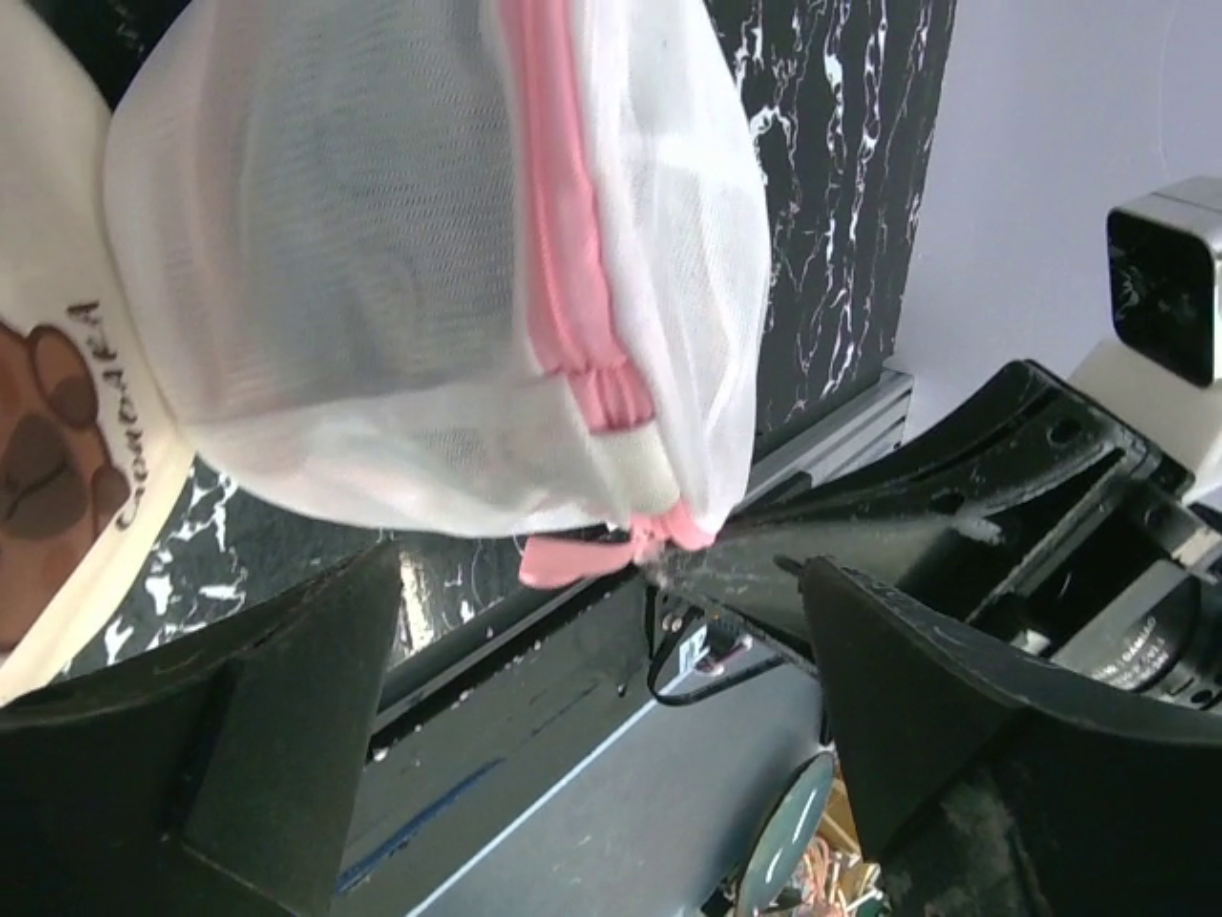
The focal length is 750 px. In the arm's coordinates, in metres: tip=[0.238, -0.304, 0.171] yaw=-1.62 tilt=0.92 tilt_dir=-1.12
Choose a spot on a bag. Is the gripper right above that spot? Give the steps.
Bag: pixel (440, 268)
Going straight down, the gripper lands at: (512, 515)
Error right in the image ≈ -0.008 m
Error up in the image ≈ 0.055 m
Image right, in the arm's axes = (cos(yaw), sin(yaw)) = (cos(-1.62), sin(-1.62)) = (-0.049, -0.999)
Image up, in the arm's axes = (-sin(yaw), cos(yaw)) = (0.999, -0.049)
Move = error right × image right + error up × image up = -0.008 × (-0.049, -0.999) + 0.055 × (0.999, -0.049) = (0.055, 0.005) m
Goal = tip + move = (0.238, -0.304) + (0.055, 0.005) = (0.293, -0.299) m
Distance to move = √(0.055² + 0.005²) = 0.055 m
Lined up (within 0.02 m)? 0.055 ≥ 0.02, so no
